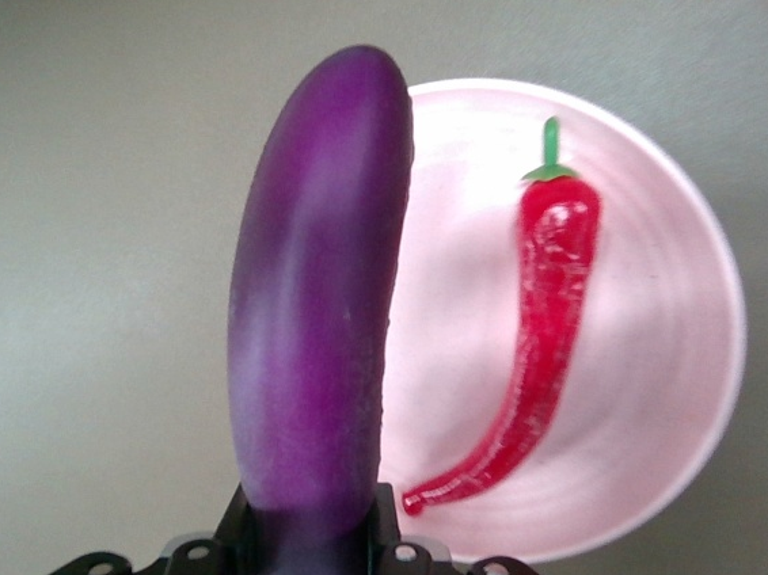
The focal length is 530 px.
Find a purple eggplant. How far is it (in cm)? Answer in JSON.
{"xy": [326, 204], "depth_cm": 9.8}
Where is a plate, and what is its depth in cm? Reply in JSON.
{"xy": [649, 393], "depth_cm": 20.5}
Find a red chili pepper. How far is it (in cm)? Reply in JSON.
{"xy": [558, 212], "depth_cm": 18.6}
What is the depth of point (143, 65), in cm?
25.8
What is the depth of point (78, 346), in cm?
31.4
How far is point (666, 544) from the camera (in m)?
0.223
